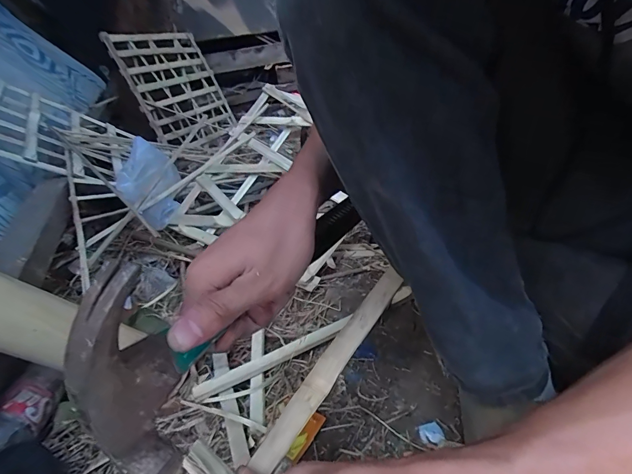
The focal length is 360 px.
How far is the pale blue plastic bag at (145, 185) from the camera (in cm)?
86.2
